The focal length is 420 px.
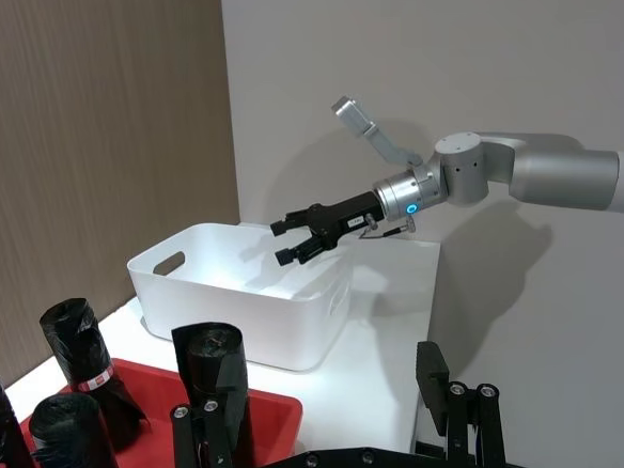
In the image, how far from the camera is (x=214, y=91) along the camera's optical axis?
90.7 centimetres

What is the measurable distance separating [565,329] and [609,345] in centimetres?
9.5

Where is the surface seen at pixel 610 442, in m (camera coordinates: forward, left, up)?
(1.009, -0.716, -0.500)

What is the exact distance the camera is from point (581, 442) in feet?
3.380

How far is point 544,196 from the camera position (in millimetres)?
491

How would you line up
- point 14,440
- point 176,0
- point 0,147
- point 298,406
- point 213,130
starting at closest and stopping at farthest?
point 14,440
point 298,406
point 0,147
point 176,0
point 213,130

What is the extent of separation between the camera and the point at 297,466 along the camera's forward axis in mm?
129

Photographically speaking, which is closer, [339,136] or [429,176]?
[429,176]

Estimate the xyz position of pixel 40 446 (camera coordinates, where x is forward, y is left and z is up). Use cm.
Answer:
(26.1, 16.7, -13.0)

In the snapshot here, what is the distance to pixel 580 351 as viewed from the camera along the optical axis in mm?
949

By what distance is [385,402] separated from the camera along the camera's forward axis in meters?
0.505

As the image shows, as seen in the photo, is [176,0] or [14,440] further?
[176,0]

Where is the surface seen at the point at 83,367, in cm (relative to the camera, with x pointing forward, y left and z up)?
(38.9, 21.0, -12.3)

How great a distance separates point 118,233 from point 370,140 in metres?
0.445

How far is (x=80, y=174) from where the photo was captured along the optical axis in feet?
1.984

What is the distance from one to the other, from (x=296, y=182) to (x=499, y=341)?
2.007 ft

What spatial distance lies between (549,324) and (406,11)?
0.742 metres

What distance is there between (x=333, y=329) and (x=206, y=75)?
23.42 inches

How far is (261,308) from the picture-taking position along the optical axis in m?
0.524

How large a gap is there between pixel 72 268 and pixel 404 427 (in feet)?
1.639

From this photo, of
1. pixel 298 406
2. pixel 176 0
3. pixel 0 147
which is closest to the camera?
pixel 298 406

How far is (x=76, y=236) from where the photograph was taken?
60.9 cm

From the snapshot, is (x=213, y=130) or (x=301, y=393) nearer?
(x=301, y=393)
